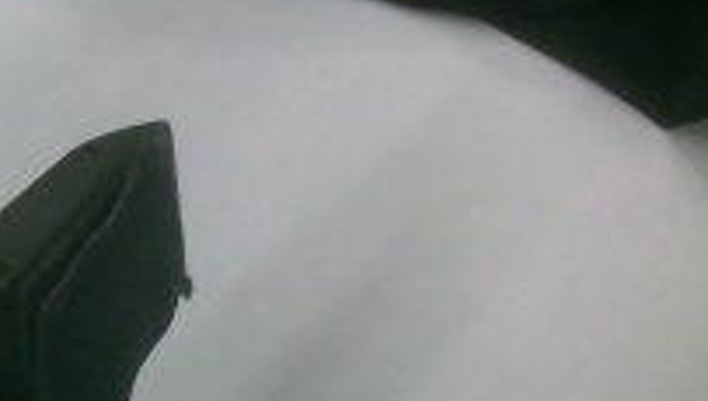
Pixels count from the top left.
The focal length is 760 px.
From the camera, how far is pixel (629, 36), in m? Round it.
0.20 m
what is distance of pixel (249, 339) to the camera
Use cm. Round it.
16 cm
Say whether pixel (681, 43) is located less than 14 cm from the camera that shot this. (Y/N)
N
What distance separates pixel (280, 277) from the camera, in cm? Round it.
17 cm
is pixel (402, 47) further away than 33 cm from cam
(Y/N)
N
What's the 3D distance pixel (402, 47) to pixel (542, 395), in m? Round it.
0.10 m
